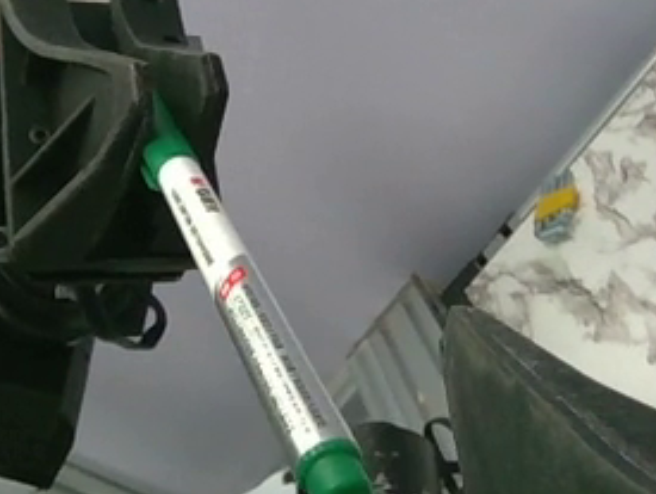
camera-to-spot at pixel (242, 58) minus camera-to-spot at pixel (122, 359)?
Close to -104 mm.

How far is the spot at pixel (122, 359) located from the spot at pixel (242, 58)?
Around 272 mm.

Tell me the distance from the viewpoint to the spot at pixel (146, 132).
Maybe 216 mm.

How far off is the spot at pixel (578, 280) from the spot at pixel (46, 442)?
roughly 369 mm

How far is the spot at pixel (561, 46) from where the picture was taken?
That's 707 mm.

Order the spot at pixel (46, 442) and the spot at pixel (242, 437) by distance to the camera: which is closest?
I'd say the spot at pixel (46, 442).

